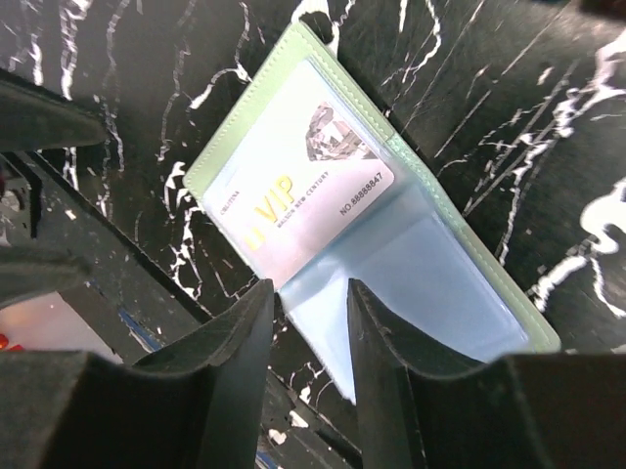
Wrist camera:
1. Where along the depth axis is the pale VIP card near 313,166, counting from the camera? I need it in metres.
Looks like 0.164 m.
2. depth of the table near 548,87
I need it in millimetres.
Approximately 120 mm.
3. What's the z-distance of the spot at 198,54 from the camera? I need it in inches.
Looks like 7.3 in.
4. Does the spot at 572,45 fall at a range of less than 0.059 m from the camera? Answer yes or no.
no
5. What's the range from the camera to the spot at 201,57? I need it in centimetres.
The spot at 201,57 sits about 18.6 cm away.
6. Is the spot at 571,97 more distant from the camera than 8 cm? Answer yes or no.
yes
